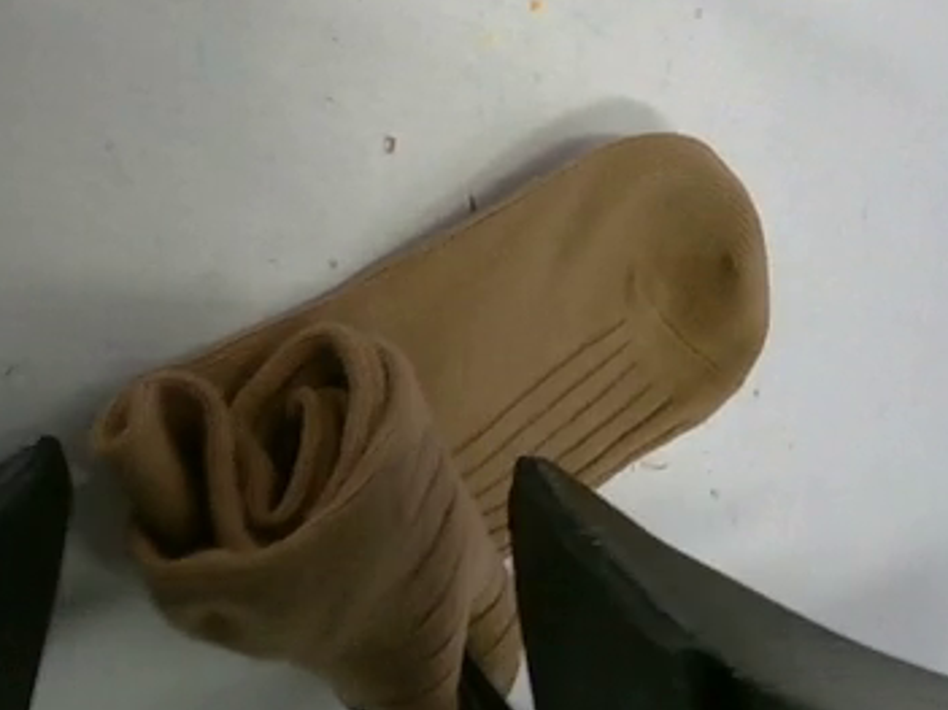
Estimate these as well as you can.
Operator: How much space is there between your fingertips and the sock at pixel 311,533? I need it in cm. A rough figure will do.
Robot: 1 centimetre
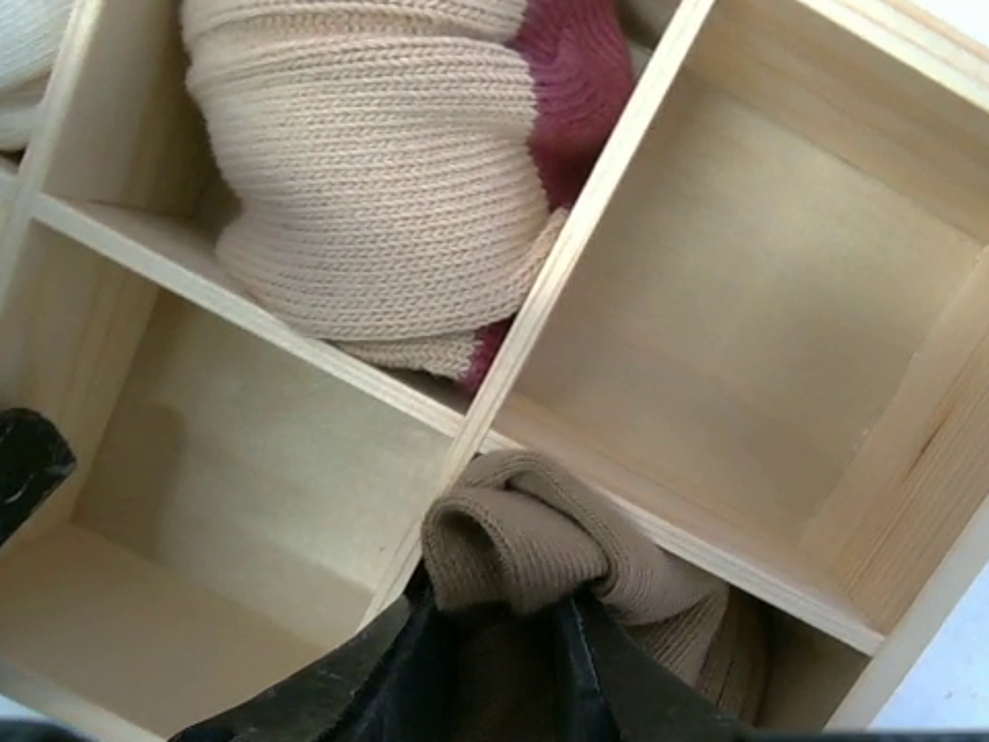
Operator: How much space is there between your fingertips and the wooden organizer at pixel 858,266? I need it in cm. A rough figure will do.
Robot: 9 centimetres
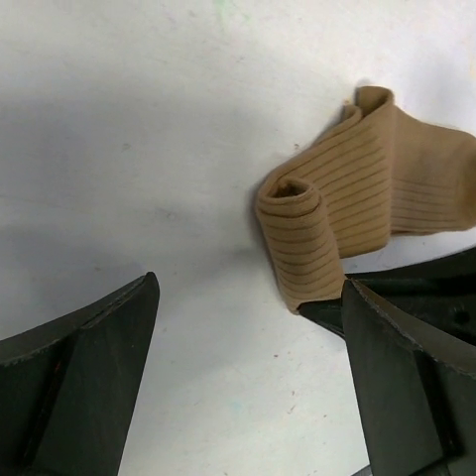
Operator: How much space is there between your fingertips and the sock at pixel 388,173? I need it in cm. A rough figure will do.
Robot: 11 centimetres
